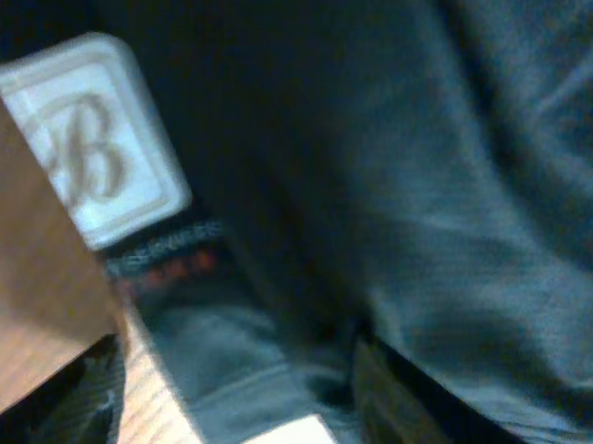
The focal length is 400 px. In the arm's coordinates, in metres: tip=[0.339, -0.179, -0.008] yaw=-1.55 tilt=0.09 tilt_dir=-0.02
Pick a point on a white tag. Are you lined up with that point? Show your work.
White tag: at (72, 89)
Going straight down, the gripper lands at: (236, 361)
Gap right in the picture ≈ -0.031 m
Gap up in the picture ≈ 0.063 m
Picture right, in the arm's axes = (cos(yaw), sin(yaw)) = (cos(-1.55), sin(-1.55)) = (0.021, -1.000)
Picture up, in the arm's axes = (-sin(yaw), cos(yaw)) = (1.000, 0.021)
Move = gap right × picture right + gap up × picture up = -0.031 × (0.021, -1.000) + 0.063 × (1.000, 0.021) = (0.062, 0.032) m
Goal = tip + move = (0.339, -0.179) + (0.062, 0.032) = (0.401, -0.147) m
Length of the move = √(0.062² + 0.032²) = 0.070 m
Lined up (within 0.02 m)? 0.070 ≥ 0.02, so no
